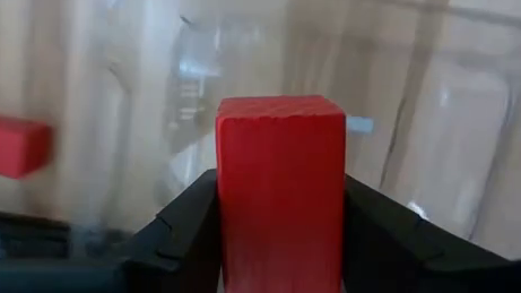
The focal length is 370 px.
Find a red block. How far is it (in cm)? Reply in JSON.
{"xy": [280, 132], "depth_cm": 7.9}
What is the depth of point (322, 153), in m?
0.080
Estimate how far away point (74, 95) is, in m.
0.242
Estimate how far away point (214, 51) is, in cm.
23.8
